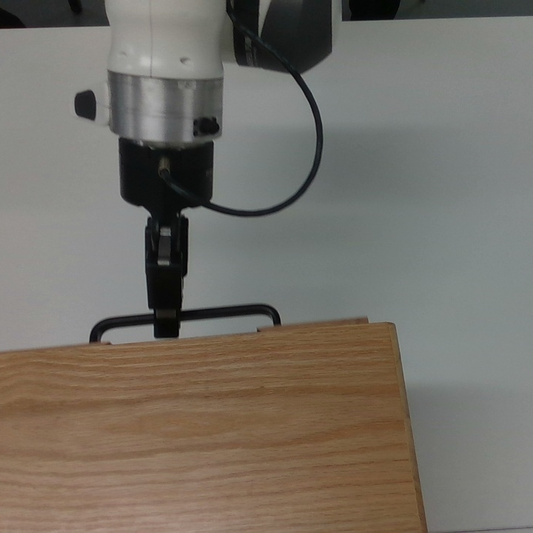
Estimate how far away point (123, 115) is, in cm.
49.0
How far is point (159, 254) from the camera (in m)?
0.510
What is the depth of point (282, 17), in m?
0.532
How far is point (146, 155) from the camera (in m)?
0.500
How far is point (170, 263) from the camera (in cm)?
50.6
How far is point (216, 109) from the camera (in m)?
0.511
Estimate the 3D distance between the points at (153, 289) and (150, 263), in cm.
3.0
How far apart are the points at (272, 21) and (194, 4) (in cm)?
8.7
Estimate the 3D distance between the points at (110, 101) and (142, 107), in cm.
3.5
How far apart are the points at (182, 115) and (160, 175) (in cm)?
5.1
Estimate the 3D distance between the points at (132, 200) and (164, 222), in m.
0.031
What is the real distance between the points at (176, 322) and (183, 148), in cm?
15.1
